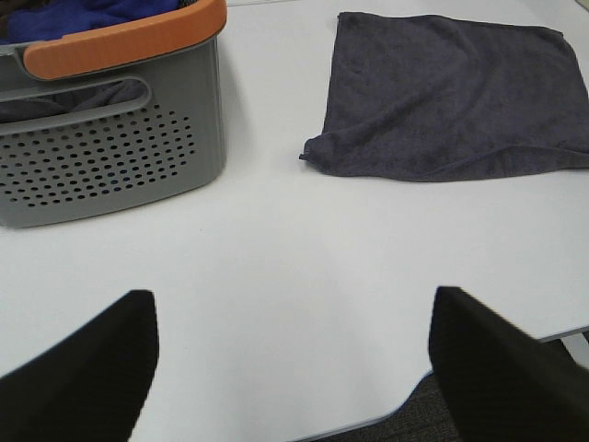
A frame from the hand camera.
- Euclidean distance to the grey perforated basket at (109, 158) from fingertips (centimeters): 31
